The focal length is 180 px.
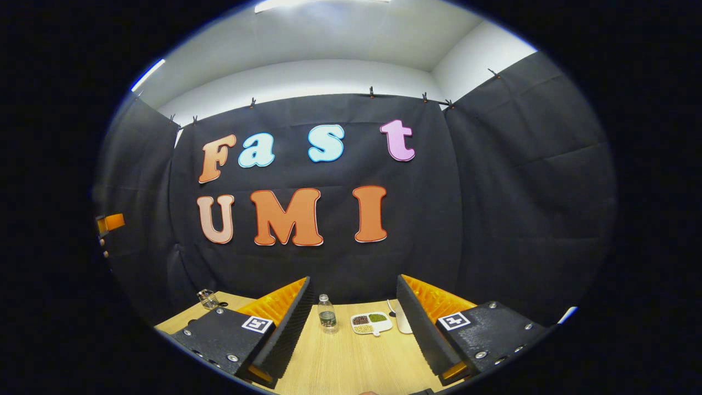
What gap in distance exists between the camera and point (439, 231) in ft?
2.786

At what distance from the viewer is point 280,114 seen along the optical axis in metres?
0.855

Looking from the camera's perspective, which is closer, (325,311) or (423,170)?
(325,311)

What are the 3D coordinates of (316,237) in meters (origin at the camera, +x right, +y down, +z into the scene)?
(-0.165, 0.218, 0.823)

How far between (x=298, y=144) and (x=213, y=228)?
2.310ft

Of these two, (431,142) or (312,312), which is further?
(431,142)

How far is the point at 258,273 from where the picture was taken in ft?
2.500

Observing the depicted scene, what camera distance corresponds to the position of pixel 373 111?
3.124 ft

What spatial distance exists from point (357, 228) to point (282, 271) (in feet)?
1.522

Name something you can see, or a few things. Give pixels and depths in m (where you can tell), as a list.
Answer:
- glass jar [208,298]
- small bottle [327,314]: 0.471 m

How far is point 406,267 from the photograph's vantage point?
83.8 cm

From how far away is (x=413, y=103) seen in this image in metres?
0.992

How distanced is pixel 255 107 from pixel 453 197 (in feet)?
4.376

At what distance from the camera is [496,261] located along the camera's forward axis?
565 mm

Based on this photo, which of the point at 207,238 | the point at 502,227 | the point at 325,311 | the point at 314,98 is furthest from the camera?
the point at 314,98

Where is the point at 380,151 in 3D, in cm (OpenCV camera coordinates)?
(15.9, -28.1, 91.2)

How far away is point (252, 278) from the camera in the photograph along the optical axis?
75.5 centimetres

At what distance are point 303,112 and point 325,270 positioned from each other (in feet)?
3.201
